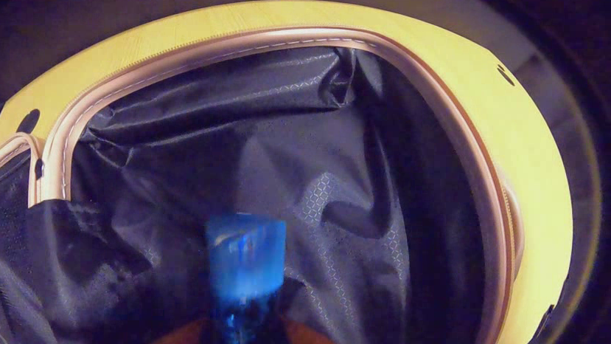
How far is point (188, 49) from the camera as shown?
0.346 feet

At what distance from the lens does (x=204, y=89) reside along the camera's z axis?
133 mm

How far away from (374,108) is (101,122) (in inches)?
7.38

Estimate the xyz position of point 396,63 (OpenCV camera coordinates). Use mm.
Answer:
(64, -82, 133)

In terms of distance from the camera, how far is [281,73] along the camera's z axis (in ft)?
0.48

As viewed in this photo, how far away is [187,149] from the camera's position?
0.473ft

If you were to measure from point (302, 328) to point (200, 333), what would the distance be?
5.6 cm

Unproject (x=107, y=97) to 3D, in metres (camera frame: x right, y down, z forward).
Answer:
(-0.112, -0.059, 0.100)

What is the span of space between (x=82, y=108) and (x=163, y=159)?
71 millimetres

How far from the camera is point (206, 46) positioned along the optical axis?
10.8 cm

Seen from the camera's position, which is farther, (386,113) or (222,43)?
(386,113)

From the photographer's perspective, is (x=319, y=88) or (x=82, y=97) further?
(x=319, y=88)

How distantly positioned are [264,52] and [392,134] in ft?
0.34

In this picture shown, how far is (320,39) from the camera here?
122mm

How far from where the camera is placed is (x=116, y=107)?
0.11 metres

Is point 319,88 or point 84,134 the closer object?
point 84,134

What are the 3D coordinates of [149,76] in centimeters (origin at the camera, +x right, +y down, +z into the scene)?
(-8.4, -7.0, 10.7)

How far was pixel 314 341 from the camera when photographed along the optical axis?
8.7cm

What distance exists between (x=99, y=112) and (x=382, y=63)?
189 millimetres

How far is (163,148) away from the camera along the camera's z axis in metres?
0.14
